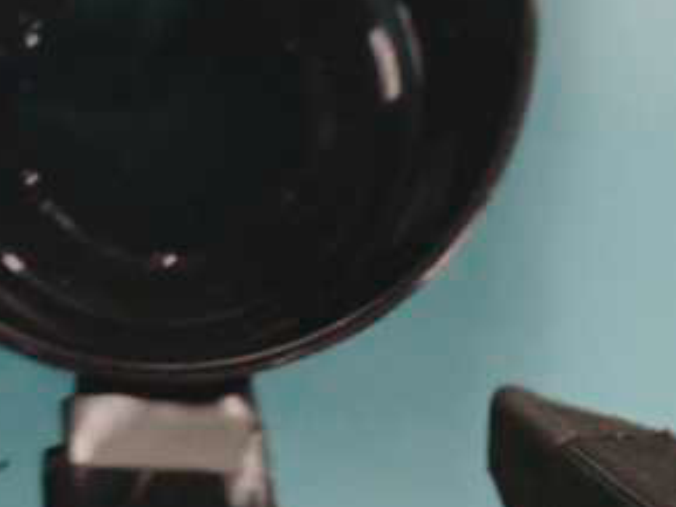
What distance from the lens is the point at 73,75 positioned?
183 millimetres

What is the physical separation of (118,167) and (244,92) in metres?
0.02

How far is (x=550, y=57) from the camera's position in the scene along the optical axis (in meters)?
0.22

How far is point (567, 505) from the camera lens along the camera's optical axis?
0.466 feet

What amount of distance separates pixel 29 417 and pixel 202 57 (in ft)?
0.18

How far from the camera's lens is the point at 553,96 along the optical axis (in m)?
0.22

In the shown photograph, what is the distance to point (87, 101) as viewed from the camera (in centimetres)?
18.4

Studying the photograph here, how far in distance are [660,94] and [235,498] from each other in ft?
0.36

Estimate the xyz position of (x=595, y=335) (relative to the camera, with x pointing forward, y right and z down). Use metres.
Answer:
(0.213, 0.036, 0.012)

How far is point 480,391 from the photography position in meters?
0.21

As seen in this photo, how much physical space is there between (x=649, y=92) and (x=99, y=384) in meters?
0.11

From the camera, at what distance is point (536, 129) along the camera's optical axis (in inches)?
8.49

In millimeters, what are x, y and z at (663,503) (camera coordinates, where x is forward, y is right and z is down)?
(120, 26, 20)

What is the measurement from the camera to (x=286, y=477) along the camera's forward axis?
0.20 m

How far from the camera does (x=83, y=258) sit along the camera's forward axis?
0.18 m

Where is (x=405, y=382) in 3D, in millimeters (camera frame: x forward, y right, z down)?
(208, 9, 18)

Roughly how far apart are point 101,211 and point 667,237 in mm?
83
